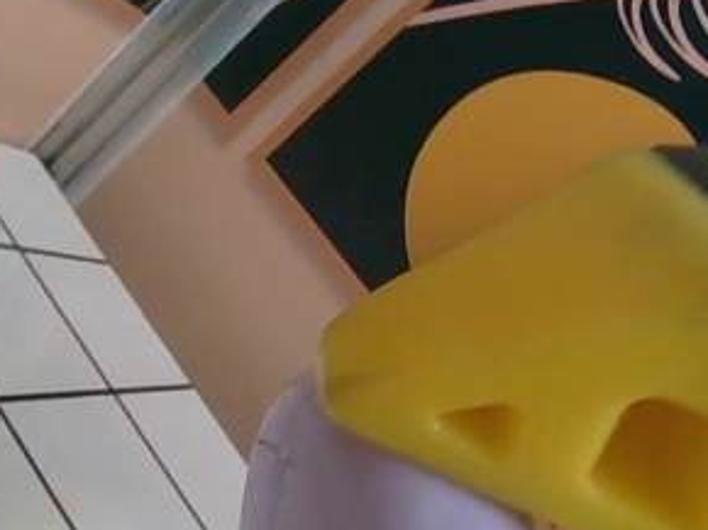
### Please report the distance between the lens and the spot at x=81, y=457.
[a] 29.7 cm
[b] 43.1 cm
b

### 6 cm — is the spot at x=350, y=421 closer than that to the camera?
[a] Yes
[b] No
b

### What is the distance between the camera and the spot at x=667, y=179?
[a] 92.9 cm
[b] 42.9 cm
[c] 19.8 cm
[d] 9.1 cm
d

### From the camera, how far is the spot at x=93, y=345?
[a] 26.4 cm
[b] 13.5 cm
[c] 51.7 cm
c

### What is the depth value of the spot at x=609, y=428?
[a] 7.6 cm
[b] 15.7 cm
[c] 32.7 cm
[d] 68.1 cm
a

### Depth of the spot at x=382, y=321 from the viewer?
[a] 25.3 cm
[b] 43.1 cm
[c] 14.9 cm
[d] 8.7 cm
d

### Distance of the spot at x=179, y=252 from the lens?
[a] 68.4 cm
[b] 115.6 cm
a

